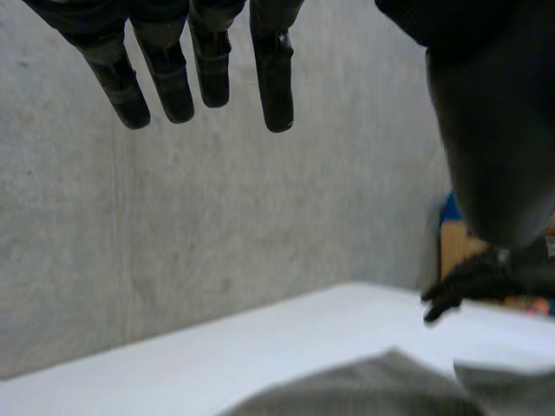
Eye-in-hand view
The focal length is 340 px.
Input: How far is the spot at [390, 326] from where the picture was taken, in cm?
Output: About 65.8 cm.
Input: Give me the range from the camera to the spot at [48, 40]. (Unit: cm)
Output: 55.1 cm or so.
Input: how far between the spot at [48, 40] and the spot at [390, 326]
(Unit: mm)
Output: About 786 mm, straight-line.
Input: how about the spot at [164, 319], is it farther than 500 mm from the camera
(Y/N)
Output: Y.
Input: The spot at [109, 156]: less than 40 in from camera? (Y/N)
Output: Y.
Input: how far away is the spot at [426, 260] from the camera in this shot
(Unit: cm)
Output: 135.7 cm or so.
